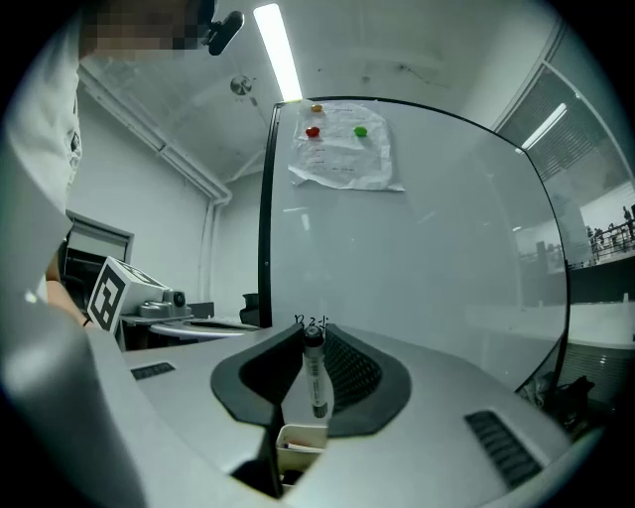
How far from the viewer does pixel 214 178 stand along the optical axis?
77.31 inches

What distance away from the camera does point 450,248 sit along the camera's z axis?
21.1 centimetres

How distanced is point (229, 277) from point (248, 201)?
135.6 centimetres

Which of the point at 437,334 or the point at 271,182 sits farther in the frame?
the point at 271,182

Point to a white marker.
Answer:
(316, 382)

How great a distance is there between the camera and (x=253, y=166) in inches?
95.68

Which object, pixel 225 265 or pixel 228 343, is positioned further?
pixel 225 265

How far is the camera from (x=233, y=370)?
0.043 meters

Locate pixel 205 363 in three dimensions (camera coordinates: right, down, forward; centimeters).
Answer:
(-4.3, 4.3, 4.1)

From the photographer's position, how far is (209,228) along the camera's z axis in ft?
7.513

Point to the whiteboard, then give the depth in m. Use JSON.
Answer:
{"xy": [416, 258], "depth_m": 0.212}

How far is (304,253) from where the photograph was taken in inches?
8.89

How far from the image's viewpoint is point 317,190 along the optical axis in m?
0.246

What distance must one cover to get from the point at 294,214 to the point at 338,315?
0.170 meters

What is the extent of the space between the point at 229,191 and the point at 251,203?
0.449m

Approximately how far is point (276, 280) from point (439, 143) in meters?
0.477

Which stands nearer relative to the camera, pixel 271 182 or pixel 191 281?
pixel 271 182

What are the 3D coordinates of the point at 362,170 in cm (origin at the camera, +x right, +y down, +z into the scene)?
(8.3, -14.8, 24.9)

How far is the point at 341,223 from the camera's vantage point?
9.12 inches
